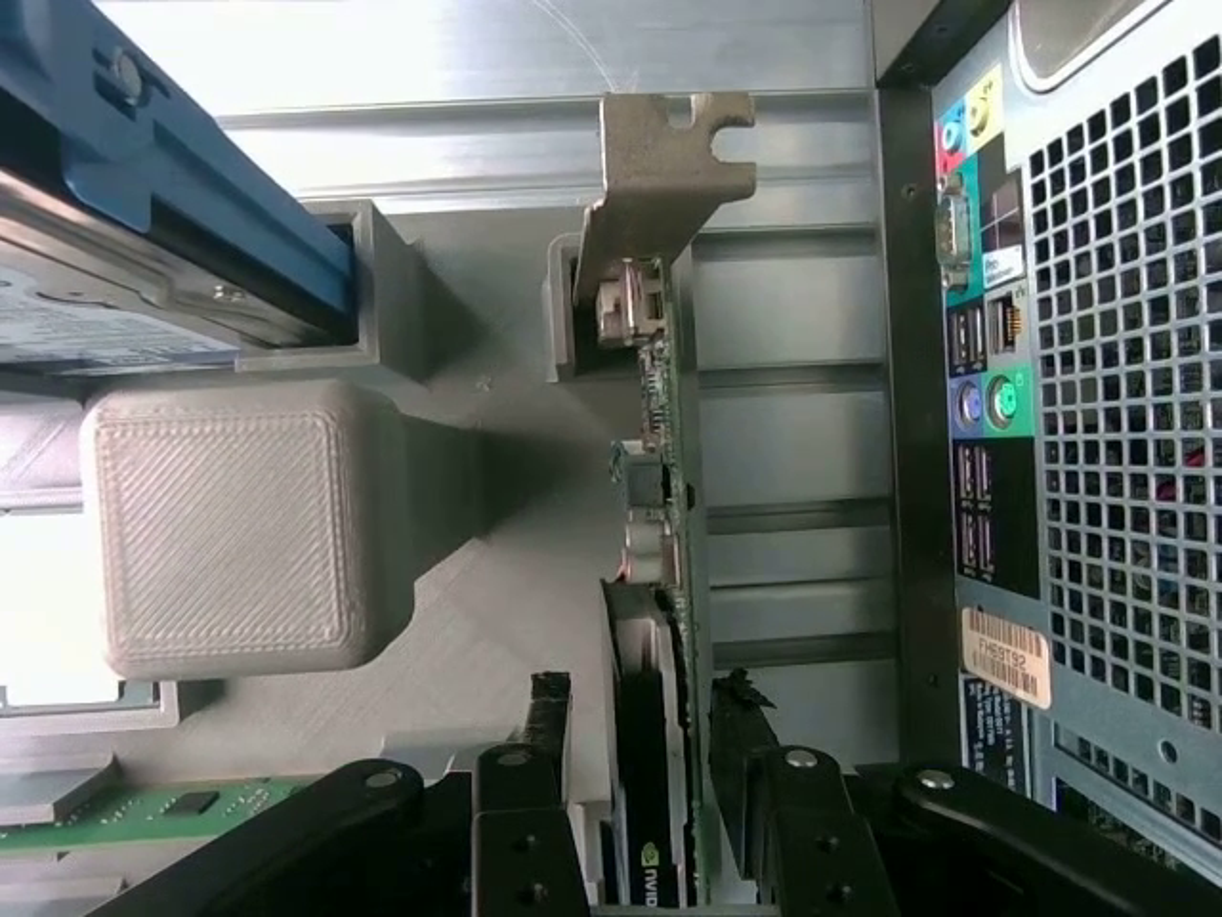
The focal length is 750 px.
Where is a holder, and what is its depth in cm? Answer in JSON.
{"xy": [230, 518], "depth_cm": 7.0}
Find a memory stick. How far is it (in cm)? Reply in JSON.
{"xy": [151, 807], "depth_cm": 19.6}
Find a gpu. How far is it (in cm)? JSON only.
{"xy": [669, 440], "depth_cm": 13.7}
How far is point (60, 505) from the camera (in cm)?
19.5
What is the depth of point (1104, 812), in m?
0.169
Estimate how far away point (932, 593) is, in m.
0.204
